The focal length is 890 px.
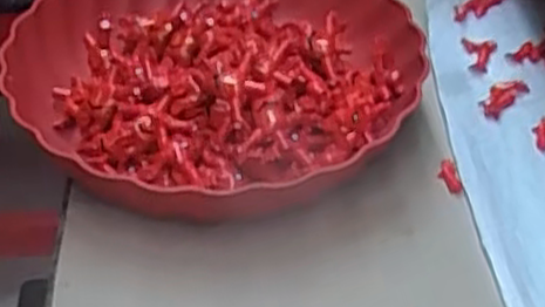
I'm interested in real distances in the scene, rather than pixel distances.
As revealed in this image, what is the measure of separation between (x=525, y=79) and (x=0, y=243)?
2.899 ft

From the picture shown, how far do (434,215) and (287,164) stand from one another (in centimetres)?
8.6

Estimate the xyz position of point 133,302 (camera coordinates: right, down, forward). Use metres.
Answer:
(-0.068, 0.073, 0.438)

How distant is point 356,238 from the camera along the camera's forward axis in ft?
1.533

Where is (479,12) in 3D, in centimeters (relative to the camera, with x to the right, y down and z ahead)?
(13.7, -9.3, 59.0)

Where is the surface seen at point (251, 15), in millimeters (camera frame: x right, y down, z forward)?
(-13, -85, 552)

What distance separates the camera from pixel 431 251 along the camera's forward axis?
0.456m

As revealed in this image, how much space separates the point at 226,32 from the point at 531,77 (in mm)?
187

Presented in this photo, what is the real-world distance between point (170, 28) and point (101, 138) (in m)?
0.085

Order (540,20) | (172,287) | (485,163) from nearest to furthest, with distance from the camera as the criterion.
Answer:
(172,287)
(485,163)
(540,20)

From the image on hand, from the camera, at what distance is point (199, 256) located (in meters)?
0.460

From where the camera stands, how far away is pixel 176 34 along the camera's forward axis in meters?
0.523

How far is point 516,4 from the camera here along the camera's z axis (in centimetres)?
58.9

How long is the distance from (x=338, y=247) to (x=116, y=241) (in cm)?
11.6

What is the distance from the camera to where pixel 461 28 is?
58.5 centimetres

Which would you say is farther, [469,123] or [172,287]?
[469,123]

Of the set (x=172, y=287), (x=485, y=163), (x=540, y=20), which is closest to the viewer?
(x=172, y=287)

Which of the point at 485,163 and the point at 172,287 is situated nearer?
the point at 172,287

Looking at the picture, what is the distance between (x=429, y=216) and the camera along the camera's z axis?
482mm

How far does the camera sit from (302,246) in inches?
18.29

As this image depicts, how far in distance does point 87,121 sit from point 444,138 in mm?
205

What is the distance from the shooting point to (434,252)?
1.494 ft
